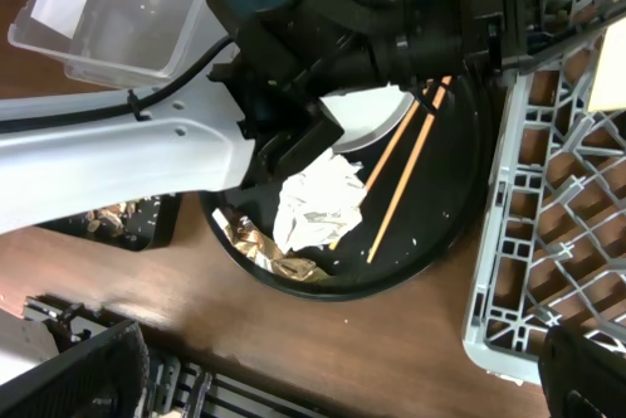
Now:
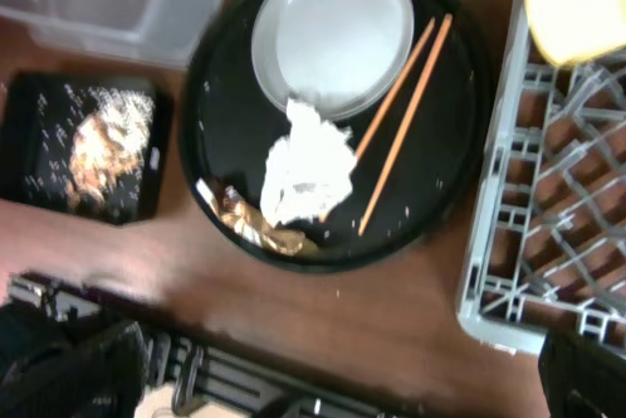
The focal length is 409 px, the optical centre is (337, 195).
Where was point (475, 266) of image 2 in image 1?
[480, 293]
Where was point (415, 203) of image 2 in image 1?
[422, 234]
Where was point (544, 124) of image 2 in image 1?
[546, 160]
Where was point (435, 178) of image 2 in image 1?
[441, 210]
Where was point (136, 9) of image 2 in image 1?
[164, 50]
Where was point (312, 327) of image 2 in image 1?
[320, 355]
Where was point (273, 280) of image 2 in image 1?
[283, 307]
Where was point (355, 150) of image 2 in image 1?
[364, 183]
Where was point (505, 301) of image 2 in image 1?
[511, 331]
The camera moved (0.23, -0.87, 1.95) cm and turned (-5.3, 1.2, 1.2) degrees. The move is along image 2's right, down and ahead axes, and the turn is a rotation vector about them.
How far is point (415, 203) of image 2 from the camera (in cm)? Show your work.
In image 1: (422, 234)
Lens distortion: small
With the camera's turn undone = (422, 234) rotated by (5.3, -1.2, -1.2) degrees = (413, 194)
Parallax in y = 194 − 203 = -9 px, too small to triangulate
Estimated depth ≈ 42.1 cm
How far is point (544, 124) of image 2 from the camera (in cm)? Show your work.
In image 1: (546, 160)
Lens distortion: small
With the camera's turn undone = (546, 160) rotated by (5.3, -1.2, -1.2) degrees = (537, 118)
Parallax in x = 537 − 544 = -7 px, too small to triangulate
Estimated depth ≈ 37.4 cm
